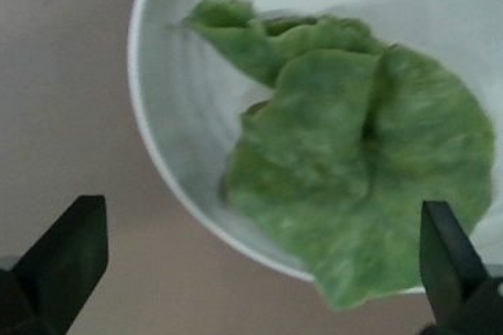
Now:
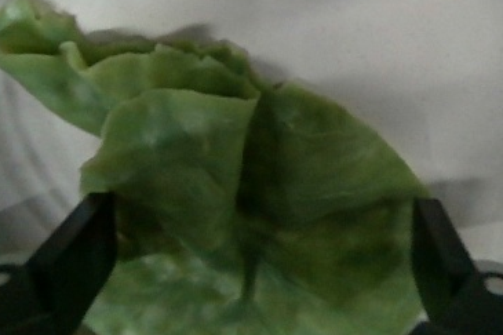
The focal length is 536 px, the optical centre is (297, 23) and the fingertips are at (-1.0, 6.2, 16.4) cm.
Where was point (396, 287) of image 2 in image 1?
[470, 189]
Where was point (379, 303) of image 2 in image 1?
[459, 200]
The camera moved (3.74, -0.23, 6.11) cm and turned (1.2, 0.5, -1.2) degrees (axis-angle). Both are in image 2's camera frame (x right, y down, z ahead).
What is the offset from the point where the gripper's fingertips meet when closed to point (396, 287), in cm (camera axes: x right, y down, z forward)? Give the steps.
In image 1: (470, 189)
Lens distortion: small
Corrected for the turn = (470, 189) rotated by (-1.2, -0.5, 1.2) degrees = (462, 204)
Parallax in y = 204 - 287 = -83 px
Pixels from centre = 204 - 23 = 181 px
Depth = (focal length * move down - pixels from centre * move ahead) / parallax = (536 * (-0.23) - 181 * 6.11) / (-83) = (-123.28 - 1105.91) / (-83) = -1229.19 / (-83) = 14.8 cm
Right of the camera = (x - centre x) * depth / focal length = (396 - 297) * 14.8 / 536 = 2.7 cm
Down from the camera = (y - centre y) * depth / focal length = (287 - 23) * 14.8 / 536 = 7.3 cm
Offset = (right, down, depth) - fingertips = (2.7, 7.3, 14.8) - (-1.0, 6.2, 16.4) = (3.7, 1.1, -1.6) cm
If I closed now, would that point be between the fingertips? maybe
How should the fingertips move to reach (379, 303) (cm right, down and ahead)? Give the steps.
In image 1: (459, 200)
Lens distortion: small
Corrected for the turn = (459, 200) rotated by (-1.2, -0.5, 1.2) degrees = (451, 215)
Parallax in y = 215 - 303 = -88 px
Pixels from centre = 215 - 23 = 192 px
Depth = (focal length * move down - pixels from centre * move ahead) / parallax = (536 * (-0.23) - 192 * 6.11) / (-88) = (-123.28 - 1173.12) / (-88) = -1296.4 / (-88) = 14.7 cm
Right of the camera = (x - centre x) * depth / focal length = (379 - 297) * 14.7 / 536 = 2.2 cm
Down from the camera = (y - centre y) * depth / focal length = (303 - 23) * 14.7 / 536 = 7.7 cm
Offset = (right, down, depth) - fingertips = (2.2, 7.7, 14.7) - (-1.0, 6.2, 16.4) = (3.2, 1.5, -1.7) cm
If I closed now, would that point be between the fingertips? maybe
